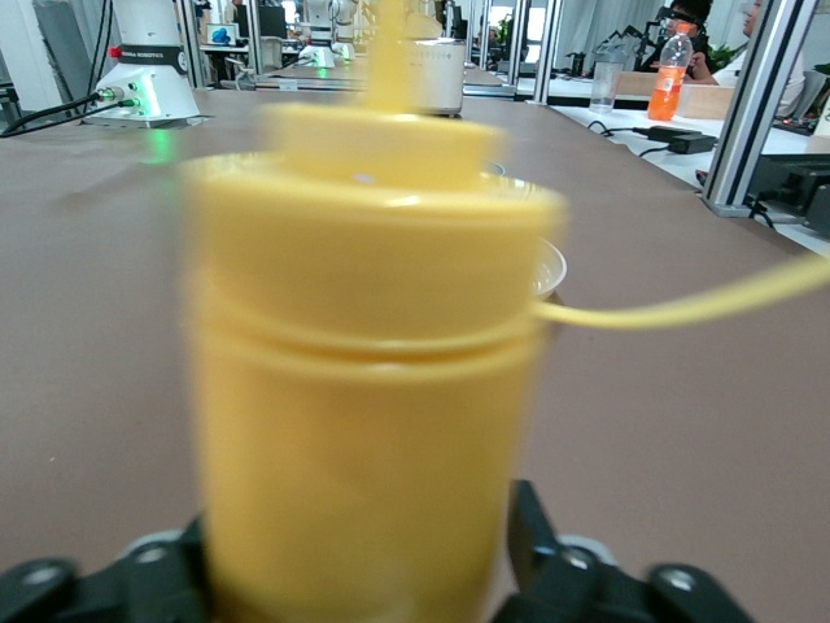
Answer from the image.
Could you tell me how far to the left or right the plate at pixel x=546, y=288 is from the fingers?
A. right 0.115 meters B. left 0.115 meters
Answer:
A. right 0.115 meters
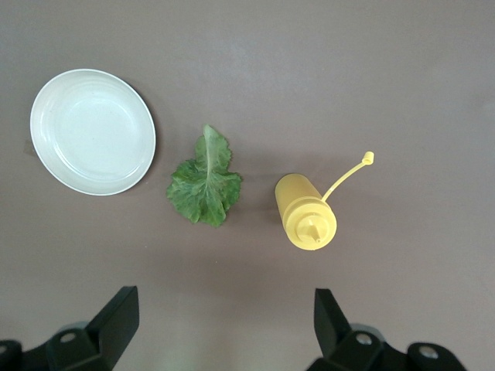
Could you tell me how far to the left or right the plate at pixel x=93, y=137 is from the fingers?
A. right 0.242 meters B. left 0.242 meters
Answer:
B. left 0.242 meters
